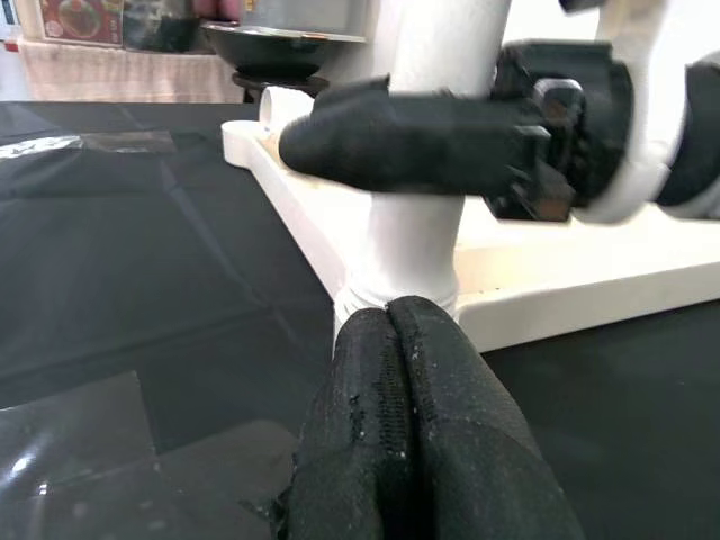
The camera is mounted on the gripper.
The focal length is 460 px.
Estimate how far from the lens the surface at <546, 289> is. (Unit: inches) 7.6 in
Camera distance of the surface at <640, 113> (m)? 0.120 m
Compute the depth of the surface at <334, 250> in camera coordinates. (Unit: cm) 21.0 cm
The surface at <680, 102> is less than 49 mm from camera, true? no
